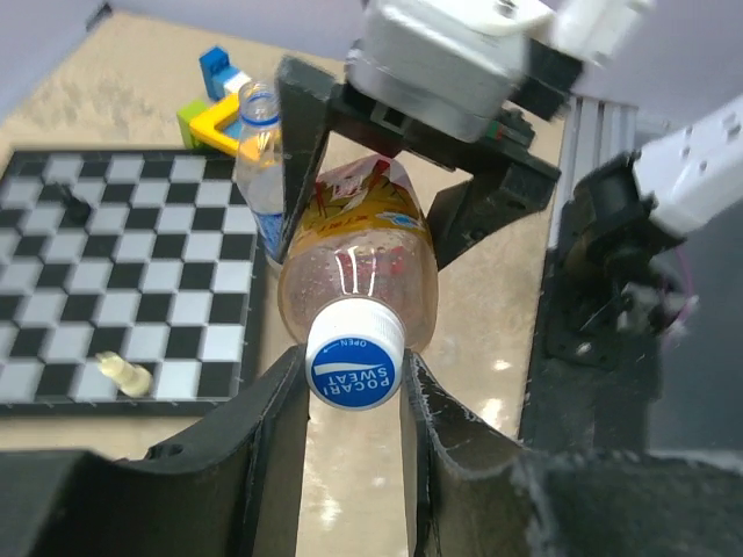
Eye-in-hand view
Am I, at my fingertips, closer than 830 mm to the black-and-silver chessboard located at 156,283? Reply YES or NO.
YES
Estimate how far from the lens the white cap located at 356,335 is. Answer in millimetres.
127 mm, roughly.
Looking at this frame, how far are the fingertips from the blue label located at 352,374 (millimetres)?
19 mm.
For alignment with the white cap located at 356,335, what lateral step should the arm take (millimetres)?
2 mm to the right.
